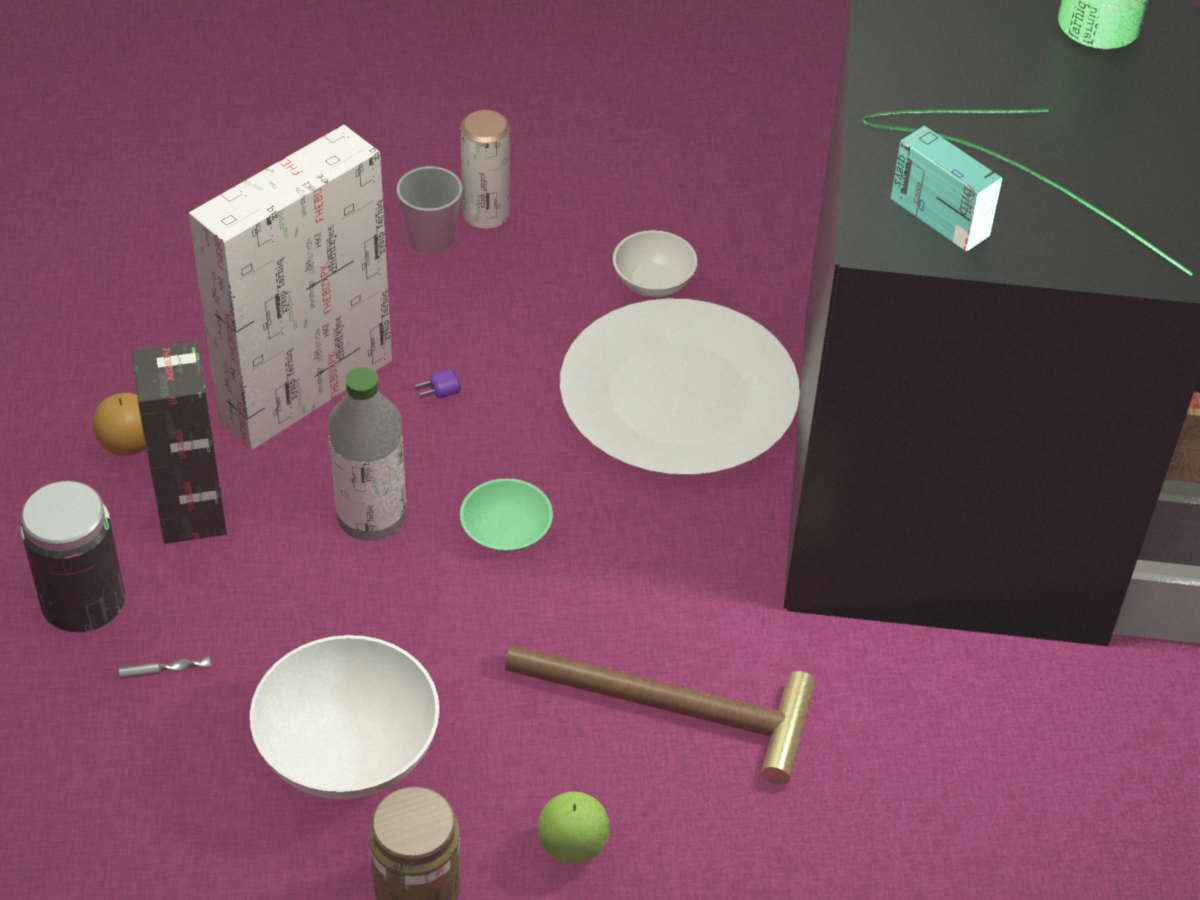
1. How far away does the bowl located at (506, 514) sit from the point where this was shot?
2.23 m
2. How far does the bowl located at (506, 514) sit from the cup located at (430, 207)?
0.43 m
3. Distance of the can located at (485, 169) relative to the spot at (1077, 626)?
0.81 m
4. Tell me if the spot at (85, 756) is farther away than the cup located at (430, 207).
no
5. please estimate depth for the can located at (485, 169)
2.43 m
6. So which is further, the spot at (136, 55) or the spot at (1172, 569)?
the spot at (136, 55)
7. camera to the plate located at (679, 386) distance pls
2.35 m
8. distance camera the spot at (1077, 626)
2.13 m
